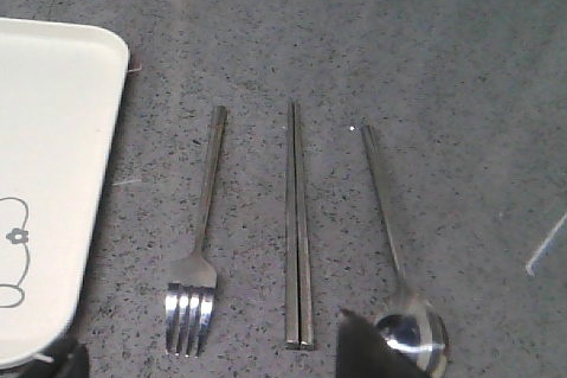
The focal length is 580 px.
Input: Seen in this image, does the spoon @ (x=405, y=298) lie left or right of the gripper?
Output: right
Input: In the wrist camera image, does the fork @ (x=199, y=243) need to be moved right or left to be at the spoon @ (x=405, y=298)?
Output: right
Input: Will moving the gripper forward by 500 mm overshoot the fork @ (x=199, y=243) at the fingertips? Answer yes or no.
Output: yes
